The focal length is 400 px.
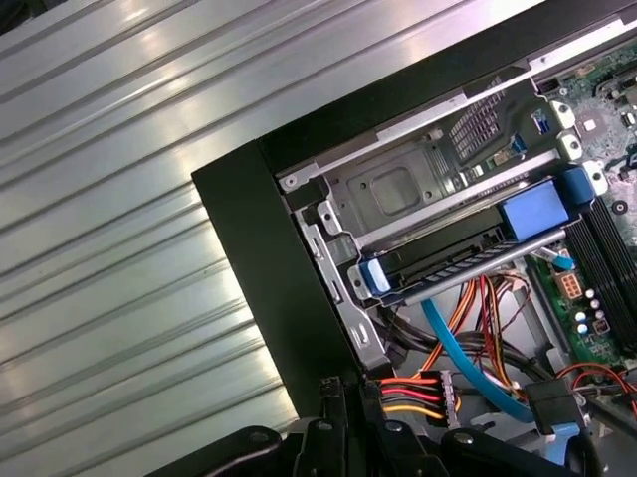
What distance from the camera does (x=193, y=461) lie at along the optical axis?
93 mm

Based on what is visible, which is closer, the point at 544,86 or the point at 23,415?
the point at 544,86

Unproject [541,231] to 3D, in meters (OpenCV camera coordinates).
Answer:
(0.109, -0.006, 0.190)

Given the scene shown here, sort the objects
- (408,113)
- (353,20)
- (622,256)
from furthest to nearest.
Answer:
(353,20) → (622,256) → (408,113)

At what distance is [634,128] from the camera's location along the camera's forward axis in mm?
319

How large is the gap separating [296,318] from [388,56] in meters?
0.274

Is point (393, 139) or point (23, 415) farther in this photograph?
point (23, 415)

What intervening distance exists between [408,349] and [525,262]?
136 millimetres

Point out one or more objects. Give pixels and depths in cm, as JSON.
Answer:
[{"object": "disk", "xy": [468, 260], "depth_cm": 20.0}, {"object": "black case wall", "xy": [258, 258], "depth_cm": 18.3}, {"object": "smaller blue clip", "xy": [376, 278], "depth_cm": 18.8}]

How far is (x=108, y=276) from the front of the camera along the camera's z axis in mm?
369

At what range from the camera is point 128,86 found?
0.368m

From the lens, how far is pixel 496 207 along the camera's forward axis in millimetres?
194

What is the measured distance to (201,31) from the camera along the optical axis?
1.195ft

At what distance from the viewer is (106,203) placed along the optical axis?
1.213 ft

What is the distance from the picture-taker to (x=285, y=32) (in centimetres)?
35.8

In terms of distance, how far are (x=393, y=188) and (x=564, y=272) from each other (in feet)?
0.503

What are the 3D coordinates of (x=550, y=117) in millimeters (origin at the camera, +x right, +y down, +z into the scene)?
(115, -62, 192)

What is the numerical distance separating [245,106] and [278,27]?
0.079 metres
